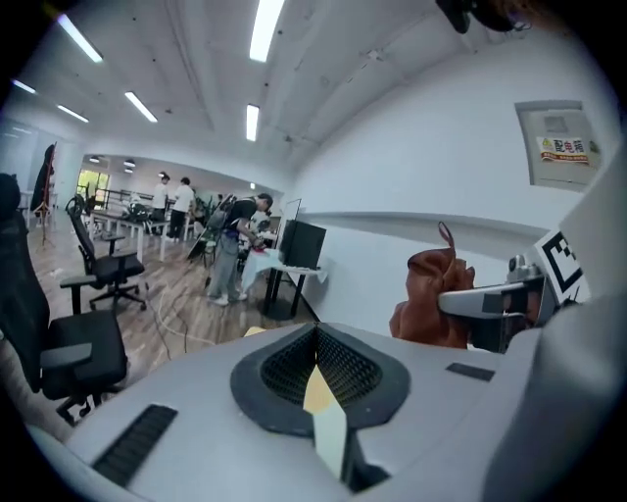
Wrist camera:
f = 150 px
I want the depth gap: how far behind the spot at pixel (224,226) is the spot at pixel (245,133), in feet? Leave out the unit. 5.9
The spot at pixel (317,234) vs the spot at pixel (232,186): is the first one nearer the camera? yep
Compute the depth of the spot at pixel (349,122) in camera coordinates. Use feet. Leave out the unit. 6.5
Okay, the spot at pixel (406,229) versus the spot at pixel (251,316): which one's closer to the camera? spot at pixel (406,229)
